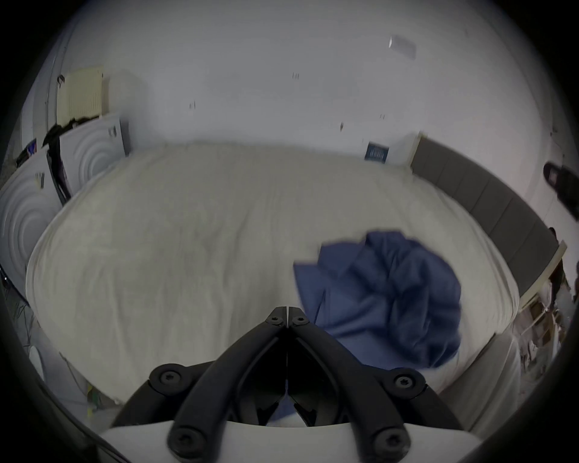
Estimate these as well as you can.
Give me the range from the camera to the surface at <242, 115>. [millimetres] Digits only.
884
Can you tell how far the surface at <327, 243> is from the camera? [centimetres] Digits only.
34.2
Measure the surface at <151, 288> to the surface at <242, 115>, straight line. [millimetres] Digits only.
1064
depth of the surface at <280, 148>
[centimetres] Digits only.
87.0
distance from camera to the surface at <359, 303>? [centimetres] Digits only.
23.4
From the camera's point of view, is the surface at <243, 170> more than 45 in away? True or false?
False
